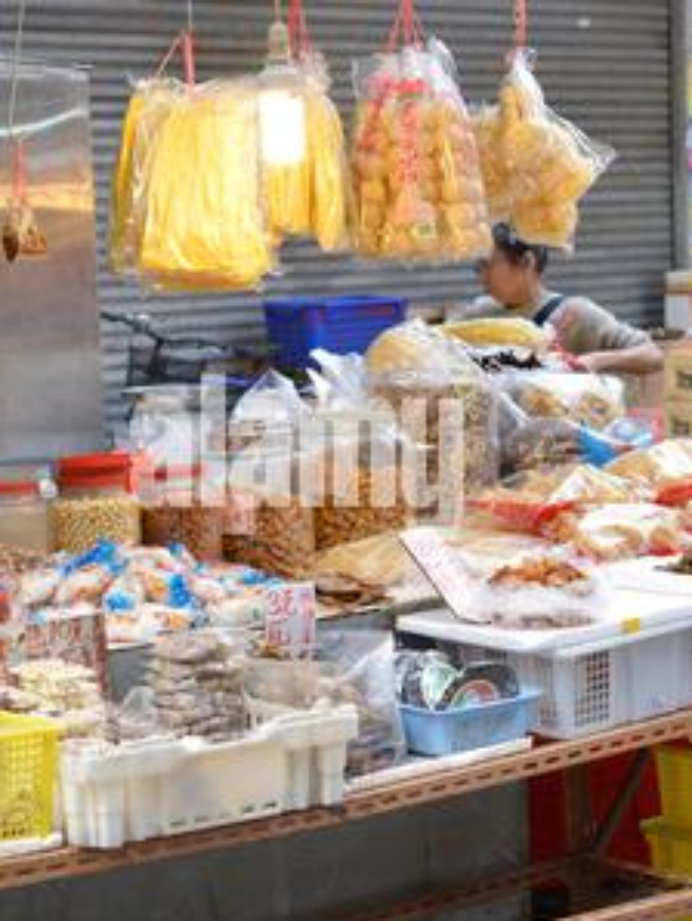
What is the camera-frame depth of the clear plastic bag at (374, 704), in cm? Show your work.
Edge pixels: (353, 628), (367, 773)
Physical size across the view ≈ 29.5 cm
Apparent size = √((367 − 353)² + (773 − 628)²) = 146 px
Focal length ≈ 2070 px
Depth = focal length × physical size / apparent size = 2070 × 29.5 / 146 = 418.3 cm
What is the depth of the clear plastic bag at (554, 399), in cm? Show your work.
Edge pixels: (502, 387), (625, 405)
Physical size across the view ≈ 34.7 cm
Apparent size = √((625 − 502)² + (405 − 387)²) = 124 px
Depth = focal length × physical size / apparent size = 2070 × 34.7 / 124 = 579.3 cm
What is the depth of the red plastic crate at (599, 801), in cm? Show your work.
Edge pixels: (527, 809), (660, 809)
Physical size across the view ≈ 33.8 cm
Apparent size = 660 − 527 = 133 px
Depth = focal length × physical size / apparent size = 2070 × 33.8 / 133 = 526.1 cm
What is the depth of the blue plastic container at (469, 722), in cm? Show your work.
Edge pixels: (402, 732), (538, 714)
Physical size across the view ≈ 27.9 cm
Apparent size = √((538 − 402)² + (732 − 714)²) = 137 px
Depth = focal length × physical size / apparent size = 2070 × 27.9 / 137 = 421.6 cm
